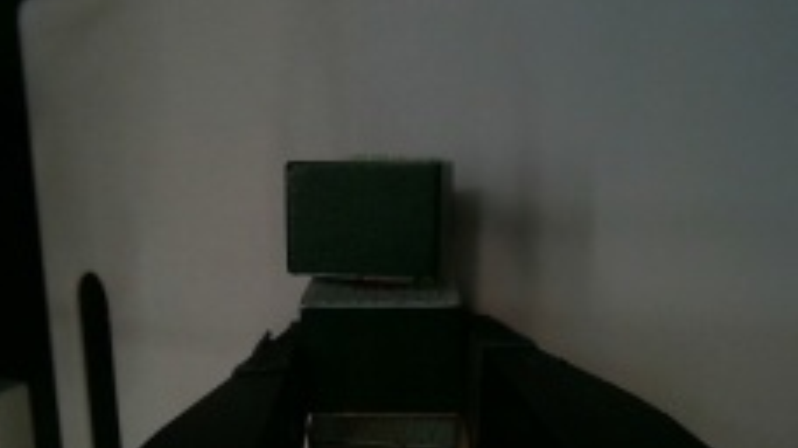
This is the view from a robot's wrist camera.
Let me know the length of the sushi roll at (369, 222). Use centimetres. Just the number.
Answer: 3.7
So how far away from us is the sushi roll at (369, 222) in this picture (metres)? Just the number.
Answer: 0.125
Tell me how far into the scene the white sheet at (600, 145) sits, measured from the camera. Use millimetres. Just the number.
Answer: 155
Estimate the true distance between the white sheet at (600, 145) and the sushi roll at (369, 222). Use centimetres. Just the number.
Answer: 7.6
